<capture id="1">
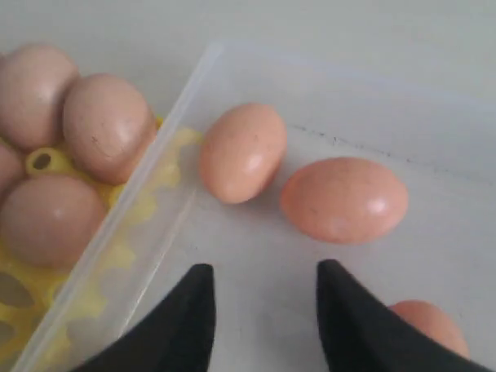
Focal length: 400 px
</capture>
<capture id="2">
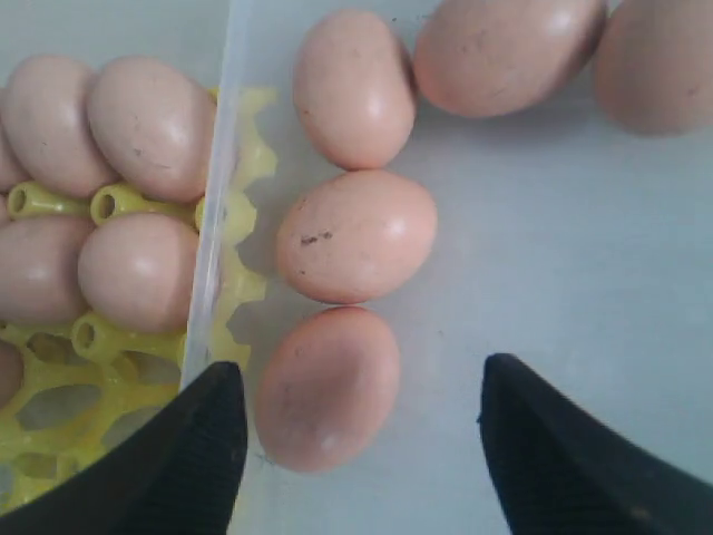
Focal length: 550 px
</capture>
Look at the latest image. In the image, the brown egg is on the left.
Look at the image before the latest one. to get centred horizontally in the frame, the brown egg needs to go right.
